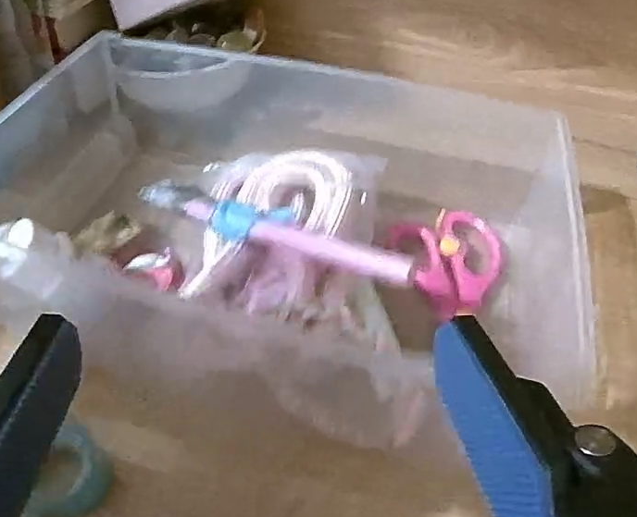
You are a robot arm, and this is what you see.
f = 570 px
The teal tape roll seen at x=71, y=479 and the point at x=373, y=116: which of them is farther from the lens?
point at x=373, y=116

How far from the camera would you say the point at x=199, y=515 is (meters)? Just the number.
0.194

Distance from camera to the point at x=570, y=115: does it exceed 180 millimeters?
Yes.

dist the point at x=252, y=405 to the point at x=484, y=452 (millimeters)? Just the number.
135

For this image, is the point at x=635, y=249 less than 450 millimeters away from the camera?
Yes.

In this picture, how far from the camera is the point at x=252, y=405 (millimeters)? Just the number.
213

